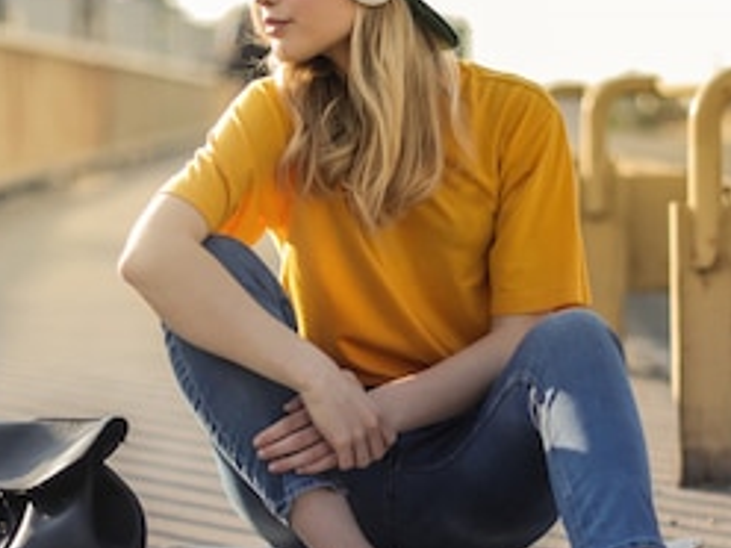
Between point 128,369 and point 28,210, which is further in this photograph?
point 28,210

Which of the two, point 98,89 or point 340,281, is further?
point 98,89

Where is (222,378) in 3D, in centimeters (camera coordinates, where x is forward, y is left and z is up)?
(362, 26, -19)

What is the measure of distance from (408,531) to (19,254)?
9.87 meters

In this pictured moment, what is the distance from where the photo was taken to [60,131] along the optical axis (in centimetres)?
2141

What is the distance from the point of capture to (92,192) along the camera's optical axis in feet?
69.4

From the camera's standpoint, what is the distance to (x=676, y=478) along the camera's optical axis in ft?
18.3

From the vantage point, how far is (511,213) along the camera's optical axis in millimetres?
3663

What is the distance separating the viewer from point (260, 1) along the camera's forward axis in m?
3.71

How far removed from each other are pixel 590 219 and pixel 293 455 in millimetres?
3523

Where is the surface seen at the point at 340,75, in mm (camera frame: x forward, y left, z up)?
(3783, 48, 378)

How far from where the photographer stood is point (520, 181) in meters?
3.67

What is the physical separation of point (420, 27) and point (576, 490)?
0.96 meters

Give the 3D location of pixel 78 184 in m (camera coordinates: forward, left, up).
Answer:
(22.70, 3.28, 1.03)

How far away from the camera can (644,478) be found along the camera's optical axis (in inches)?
129

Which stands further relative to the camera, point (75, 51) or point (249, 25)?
point (75, 51)

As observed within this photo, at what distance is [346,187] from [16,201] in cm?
1566

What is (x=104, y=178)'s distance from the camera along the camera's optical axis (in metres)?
24.5

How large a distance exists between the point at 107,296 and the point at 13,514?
6975 millimetres

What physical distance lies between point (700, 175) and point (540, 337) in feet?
6.03

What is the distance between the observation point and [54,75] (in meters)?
21.2

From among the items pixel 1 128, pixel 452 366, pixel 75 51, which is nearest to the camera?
pixel 452 366

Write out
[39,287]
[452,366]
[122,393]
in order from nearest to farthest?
[452,366] → [122,393] → [39,287]
